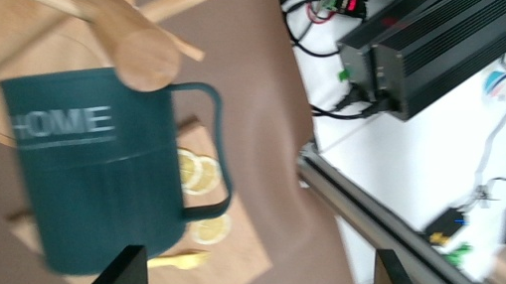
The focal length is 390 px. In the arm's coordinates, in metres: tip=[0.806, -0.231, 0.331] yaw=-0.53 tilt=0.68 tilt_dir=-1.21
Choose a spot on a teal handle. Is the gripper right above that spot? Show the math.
Teal handle: at (195, 213)
Where the gripper would land: (113, 65)
Gap right in the picture ≈ -0.005 m (as if seen from straight overhead; perspective puts the point's pixel right of the landing spot)
Gap up in the picture ≈ -0.017 m
Picture right, in the arm's axes = (cos(yaw), sin(yaw)) = (cos(-0.53), sin(-0.53)) = (0.863, -0.506)
Picture up, in the arm's axes = (-sin(yaw), cos(yaw)) = (0.506, 0.863)
Move = gap right · picture right + gap up · picture up = -0.005 · (0.863, -0.506) + (-0.017) · (0.506, 0.863) = (-0.013, -0.012) m
Goal = tip + move = (0.806, -0.231) + (-0.013, -0.012) = (0.793, -0.243) m
Distance to move = √((-0.013)² + (-0.012)²) = 0.018 m
Lined up (within 0.02 m)? 0.018 < 0.02, so yes
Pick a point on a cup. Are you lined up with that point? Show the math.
Cup: at (97, 157)
Where the gripper would land: (113, 65)
Gap right in the picture ≈ -0.047 m
Gap up in the picture ≈ 0.040 m (as if seen from straight overhead; perspective puts the point's pixel below the landing spot)
Picture right, in the arm's axes = (cos(yaw), sin(yaw)) = (cos(-0.53), sin(-0.53)) = (0.863, -0.506)
Picture up, in the arm's axes = (-sin(yaw), cos(yaw)) = (0.506, 0.863)
Move = gap right · picture right + gap up · picture up = -0.047 · (0.863, -0.506) + 0.040 · (0.506, 0.863) = (-0.020, 0.058) m
Goal = tip + move = (0.806, -0.231) + (-0.020, 0.058) = (0.786, -0.173) m
Distance to move = √((-0.020)² + 0.058²) = 0.061 m
Lined up (within 0.02 m)? 0.061 ≥ 0.02, so no
